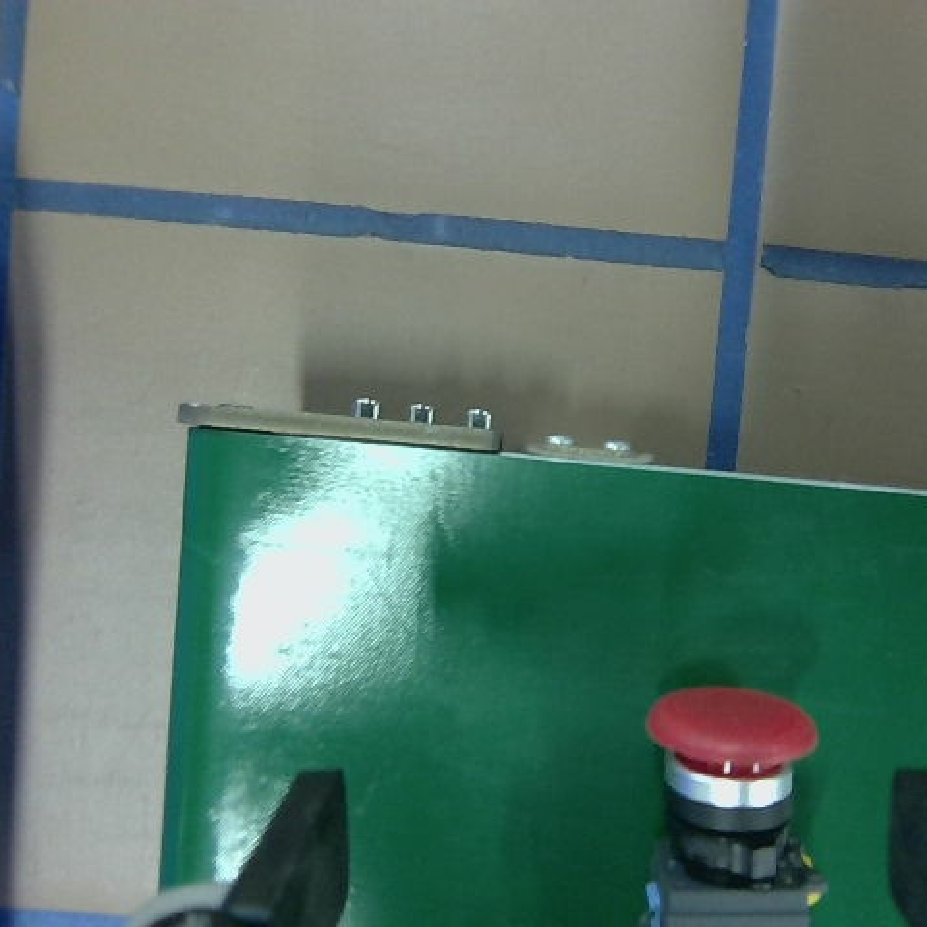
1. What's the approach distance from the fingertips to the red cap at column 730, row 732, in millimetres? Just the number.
55
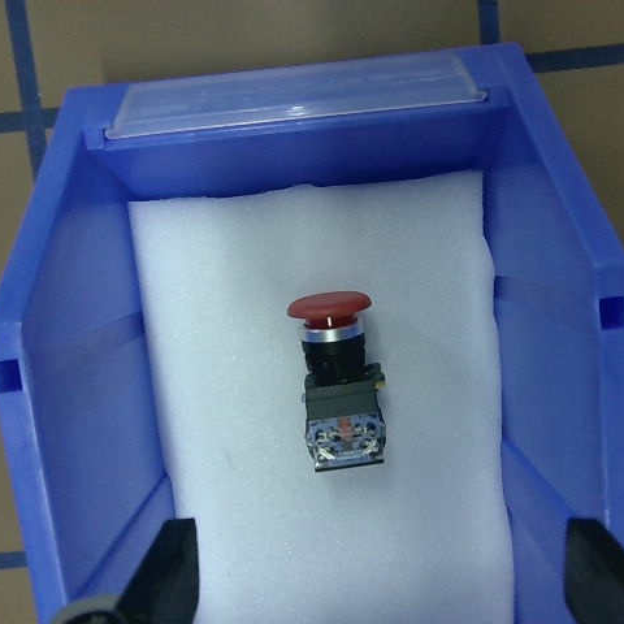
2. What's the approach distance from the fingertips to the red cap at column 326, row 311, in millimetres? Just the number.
107
